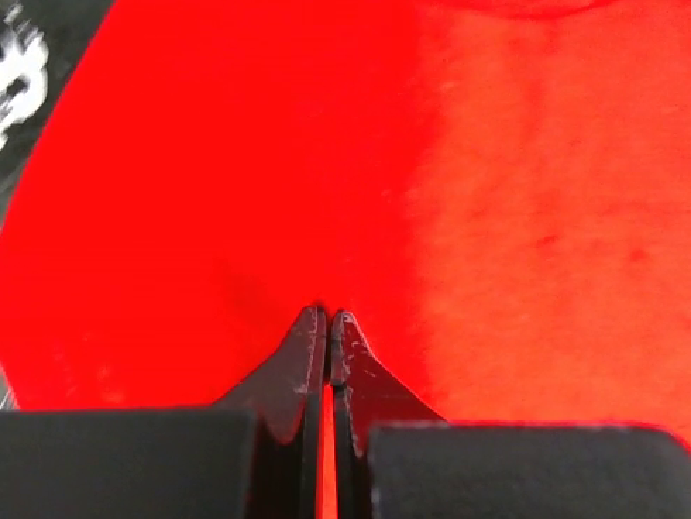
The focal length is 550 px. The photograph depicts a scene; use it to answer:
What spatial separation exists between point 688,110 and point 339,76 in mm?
172

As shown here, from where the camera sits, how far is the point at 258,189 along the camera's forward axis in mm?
211

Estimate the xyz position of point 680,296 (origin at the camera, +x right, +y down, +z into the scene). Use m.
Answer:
(0.170, 0.019, 0.280)

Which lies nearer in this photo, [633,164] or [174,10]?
[174,10]

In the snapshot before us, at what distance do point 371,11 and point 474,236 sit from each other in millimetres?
101

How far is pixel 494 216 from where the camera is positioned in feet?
0.790

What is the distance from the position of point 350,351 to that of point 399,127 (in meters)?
0.134

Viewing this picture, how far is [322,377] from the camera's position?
0.325 feet

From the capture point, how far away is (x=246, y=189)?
0.209 metres

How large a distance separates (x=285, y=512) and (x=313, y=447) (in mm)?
17

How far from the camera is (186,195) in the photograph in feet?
0.667

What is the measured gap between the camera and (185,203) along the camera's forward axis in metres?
0.204

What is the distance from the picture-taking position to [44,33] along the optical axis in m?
0.181

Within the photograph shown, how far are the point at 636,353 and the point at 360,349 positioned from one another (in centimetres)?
22.2

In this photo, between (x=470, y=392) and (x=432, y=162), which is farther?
(x=470, y=392)

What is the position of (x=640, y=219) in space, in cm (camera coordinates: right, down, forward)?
(14.1, -1.9, 26.3)

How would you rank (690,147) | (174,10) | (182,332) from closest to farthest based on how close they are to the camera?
1. (174,10)
2. (182,332)
3. (690,147)

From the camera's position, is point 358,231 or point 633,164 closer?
point 358,231

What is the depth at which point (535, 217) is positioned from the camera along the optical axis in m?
0.247

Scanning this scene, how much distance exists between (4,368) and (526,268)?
0.710ft

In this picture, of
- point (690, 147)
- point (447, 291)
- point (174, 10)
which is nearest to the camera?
point (174, 10)

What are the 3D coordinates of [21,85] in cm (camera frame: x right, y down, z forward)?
(-10.9, -5.9, 18.2)

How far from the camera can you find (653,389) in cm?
28.7
